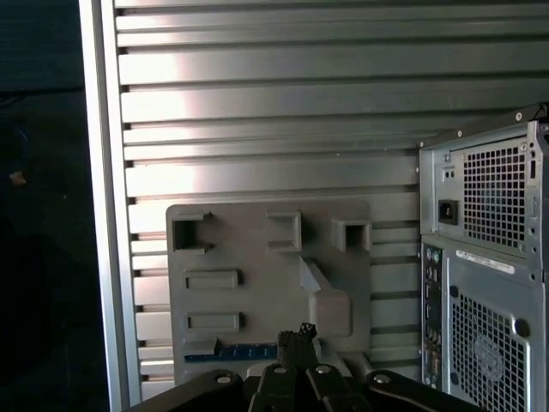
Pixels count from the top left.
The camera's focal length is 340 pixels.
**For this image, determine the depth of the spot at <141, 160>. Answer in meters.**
0.363 meters.

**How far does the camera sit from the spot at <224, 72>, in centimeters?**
35.6 centimeters.

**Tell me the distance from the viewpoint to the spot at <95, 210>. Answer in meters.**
0.362 meters.

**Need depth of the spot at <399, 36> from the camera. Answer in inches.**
14.1 inches.

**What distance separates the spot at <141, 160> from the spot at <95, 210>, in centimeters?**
7.3 centimeters.

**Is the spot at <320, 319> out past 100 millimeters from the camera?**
Yep.

